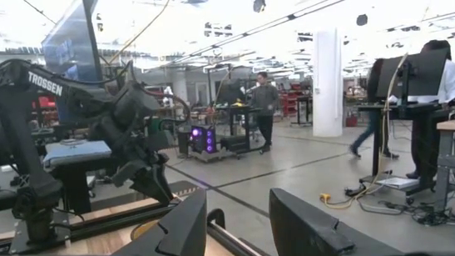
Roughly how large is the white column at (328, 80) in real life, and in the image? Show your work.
Actual span: about 222.8 cm
Opposite edges: (328, 29), (328, 136)
Span in the image = 136 - 29 = 107 px
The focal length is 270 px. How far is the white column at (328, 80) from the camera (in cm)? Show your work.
Distance = focal length * actual span / span in the image = 270 * 222.8 / 107 = 562.2 cm
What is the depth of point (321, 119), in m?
6.01
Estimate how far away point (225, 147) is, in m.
5.29
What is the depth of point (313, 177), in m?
3.94
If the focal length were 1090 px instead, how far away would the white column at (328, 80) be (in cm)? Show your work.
Distance = focal length * actual span / span in the image = 1090 * 222.8 / 107 = 2269.6 cm
